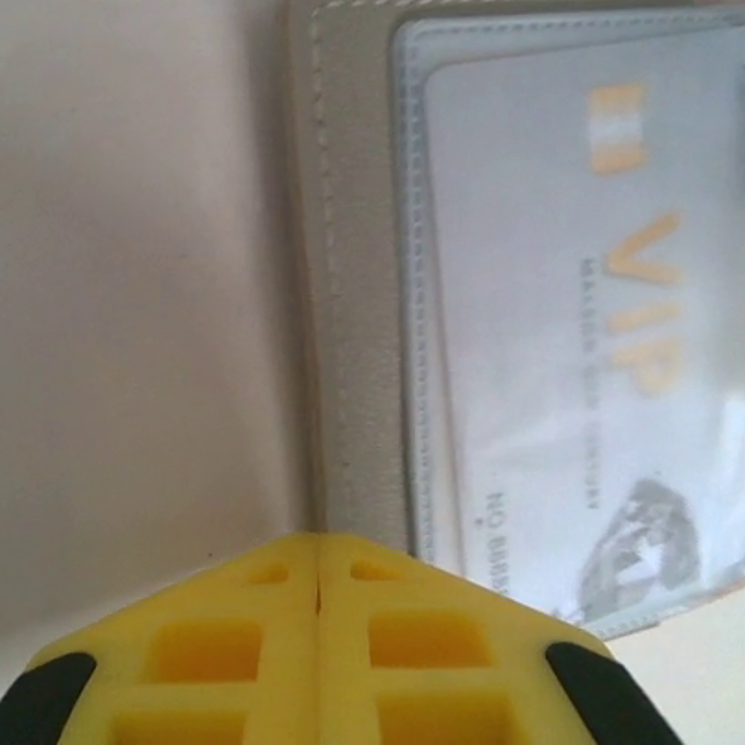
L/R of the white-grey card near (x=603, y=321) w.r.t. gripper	Right
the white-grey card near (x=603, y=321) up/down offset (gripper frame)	Up by 2.7 centimeters
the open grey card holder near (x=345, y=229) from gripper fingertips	4.4 centimeters
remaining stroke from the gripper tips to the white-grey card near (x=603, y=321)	1.9 centimeters
